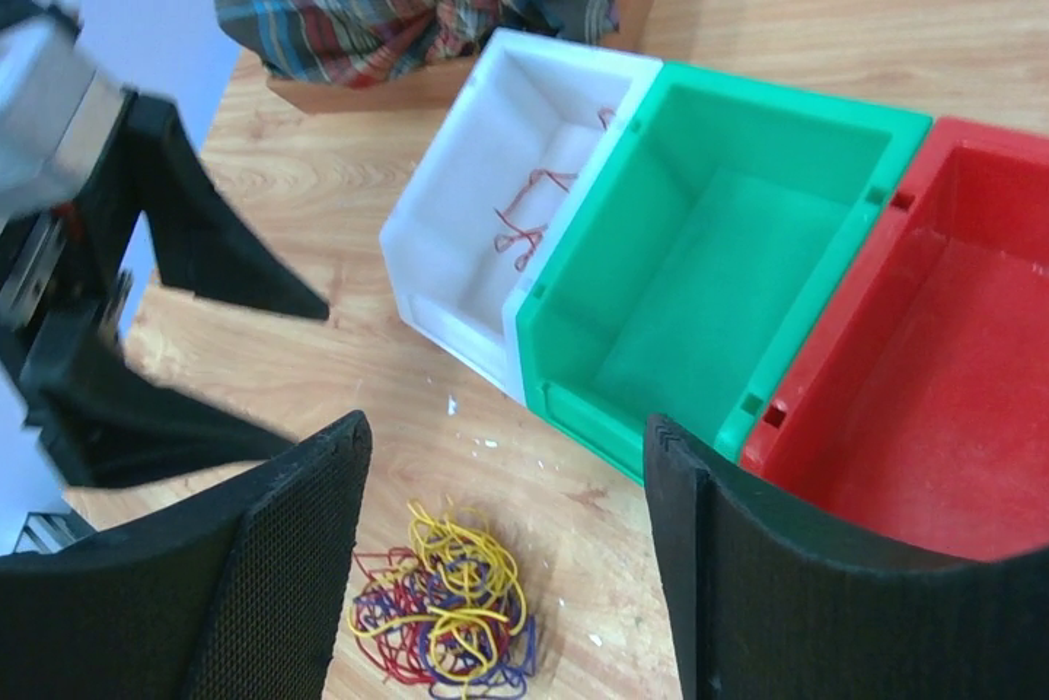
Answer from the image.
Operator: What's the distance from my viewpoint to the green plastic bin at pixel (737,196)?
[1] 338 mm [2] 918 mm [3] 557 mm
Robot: 1
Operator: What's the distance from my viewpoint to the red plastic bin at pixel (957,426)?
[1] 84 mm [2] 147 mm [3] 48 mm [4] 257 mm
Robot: 4
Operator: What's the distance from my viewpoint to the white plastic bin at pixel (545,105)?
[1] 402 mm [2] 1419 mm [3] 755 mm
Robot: 1
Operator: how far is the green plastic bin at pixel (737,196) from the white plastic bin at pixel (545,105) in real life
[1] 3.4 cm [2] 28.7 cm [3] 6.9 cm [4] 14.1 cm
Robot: 4
